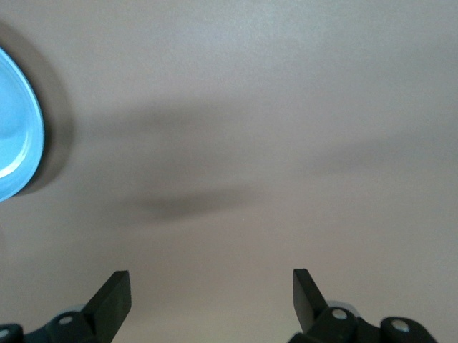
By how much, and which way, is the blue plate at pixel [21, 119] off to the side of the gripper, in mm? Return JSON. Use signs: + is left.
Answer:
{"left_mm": 206}
